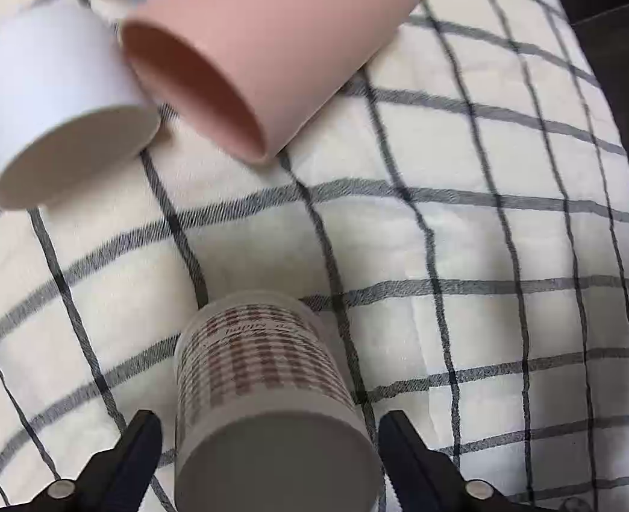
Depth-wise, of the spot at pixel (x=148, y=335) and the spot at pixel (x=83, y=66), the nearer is the spot at pixel (x=83, y=66).
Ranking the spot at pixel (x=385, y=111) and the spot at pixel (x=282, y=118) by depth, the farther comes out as the spot at pixel (x=385, y=111).
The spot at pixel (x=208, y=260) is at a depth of 6.2 inches.
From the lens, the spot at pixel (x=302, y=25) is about 3.8 inches away.
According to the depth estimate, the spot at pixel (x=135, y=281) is 5.9 inches from the camera.
